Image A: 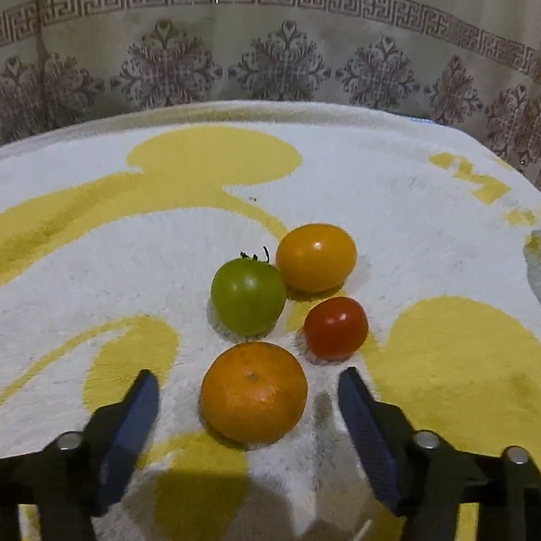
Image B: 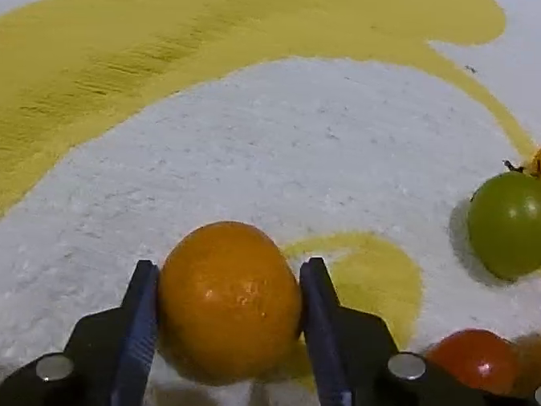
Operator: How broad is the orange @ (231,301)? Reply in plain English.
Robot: It measures about 3.3 cm.
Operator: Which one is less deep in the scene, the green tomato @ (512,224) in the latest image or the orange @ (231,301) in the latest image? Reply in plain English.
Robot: The orange.
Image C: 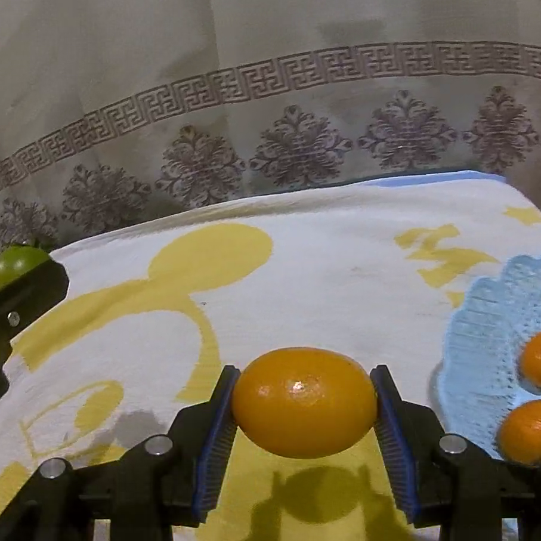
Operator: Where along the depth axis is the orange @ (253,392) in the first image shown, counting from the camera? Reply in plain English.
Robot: It's roughly 10.6 cm from the lens.
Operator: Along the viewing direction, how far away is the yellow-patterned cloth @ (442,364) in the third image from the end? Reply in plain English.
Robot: The camera is 14.5 cm from the yellow-patterned cloth @ (442,364) in the third image from the end.
